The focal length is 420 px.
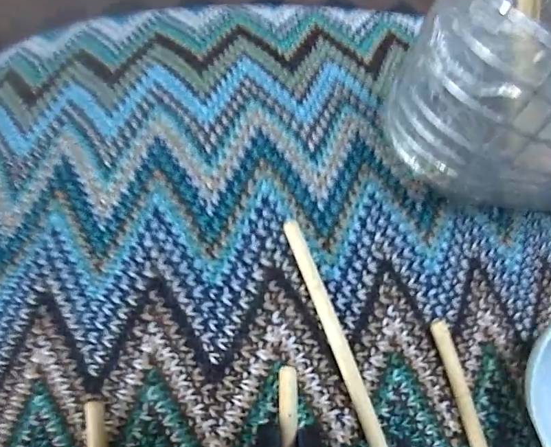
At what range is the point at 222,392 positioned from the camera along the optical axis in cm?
12.8

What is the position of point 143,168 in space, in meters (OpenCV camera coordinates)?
(-0.055, -0.025, 0.172)

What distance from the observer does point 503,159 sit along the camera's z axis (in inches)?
5.96

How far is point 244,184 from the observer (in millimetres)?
172

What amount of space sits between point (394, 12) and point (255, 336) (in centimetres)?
24.5

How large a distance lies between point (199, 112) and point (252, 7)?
107mm

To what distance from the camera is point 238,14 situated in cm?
24.2

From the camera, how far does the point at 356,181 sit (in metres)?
0.18

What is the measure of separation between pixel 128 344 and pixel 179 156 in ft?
0.27

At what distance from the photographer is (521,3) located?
101mm

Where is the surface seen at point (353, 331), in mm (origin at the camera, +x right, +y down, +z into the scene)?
(28, 38, 143)

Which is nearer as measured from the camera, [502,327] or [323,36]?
[502,327]

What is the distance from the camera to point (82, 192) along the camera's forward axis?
164 mm

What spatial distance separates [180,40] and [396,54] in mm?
124

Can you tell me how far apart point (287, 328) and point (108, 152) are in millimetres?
110

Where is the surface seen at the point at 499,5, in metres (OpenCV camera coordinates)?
(0.066, -0.073, 0.106)

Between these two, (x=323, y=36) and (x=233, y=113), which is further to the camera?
(x=323, y=36)

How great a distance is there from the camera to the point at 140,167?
172mm

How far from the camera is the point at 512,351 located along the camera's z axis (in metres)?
0.14

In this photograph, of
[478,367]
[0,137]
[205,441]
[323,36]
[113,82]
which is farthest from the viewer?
[323,36]

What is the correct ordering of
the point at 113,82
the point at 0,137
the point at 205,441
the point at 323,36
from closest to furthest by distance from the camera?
the point at 205,441, the point at 0,137, the point at 113,82, the point at 323,36

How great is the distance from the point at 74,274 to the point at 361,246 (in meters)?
0.11

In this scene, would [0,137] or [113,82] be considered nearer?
[0,137]
